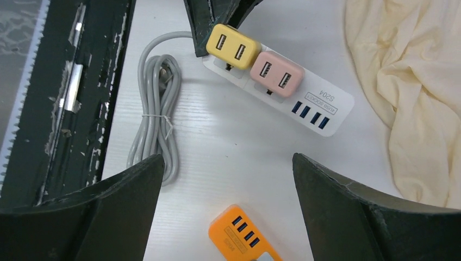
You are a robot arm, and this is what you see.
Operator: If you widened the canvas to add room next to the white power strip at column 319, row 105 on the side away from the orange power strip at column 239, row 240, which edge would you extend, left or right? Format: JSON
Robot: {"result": "right"}
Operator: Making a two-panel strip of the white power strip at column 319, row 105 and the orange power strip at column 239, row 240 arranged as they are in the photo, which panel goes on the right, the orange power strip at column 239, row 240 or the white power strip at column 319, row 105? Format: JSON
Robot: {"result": "the white power strip"}
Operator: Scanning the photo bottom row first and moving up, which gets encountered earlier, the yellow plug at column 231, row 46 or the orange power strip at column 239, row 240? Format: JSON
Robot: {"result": "the orange power strip"}
